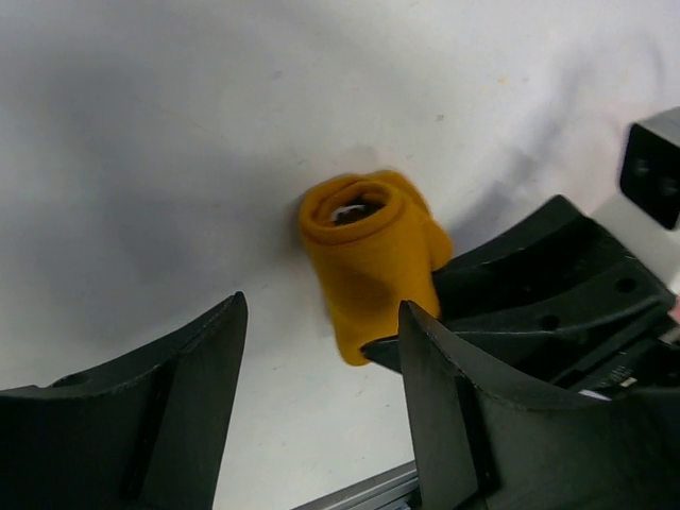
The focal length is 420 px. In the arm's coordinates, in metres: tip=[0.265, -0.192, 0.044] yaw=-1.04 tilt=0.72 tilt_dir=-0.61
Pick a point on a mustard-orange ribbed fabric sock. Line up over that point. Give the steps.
Mustard-orange ribbed fabric sock: at (374, 262)
Spot straight below the gripper: (270, 260)
Error right in the image ~ 0.031 m
Error up in the image ~ 0.003 m
Image right, in the arm's axes = (cos(yaw), sin(yaw)) = (cos(-1.04), sin(-1.04)) = (0.506, -0.862)
Image up, in the arm's axes = (-sin(yaw), cos(yaw)) = (0.862, 0.506)
Move = error right * image right + error up * image up = 0.031 * (0.506, -0.862) + 0.003 * (0.862, 0.506) = (0.018, -0.025) m
Target = tip + move = (0.265, -0.192) + (0.018, -0.025) = (0.283, -0.217) m
Distance to move = sqrt(0.018**2 + (-0.025)**2) = 0.031 m
Lined up already (within 0.02 m)? 0.031 >= 0.02, so no
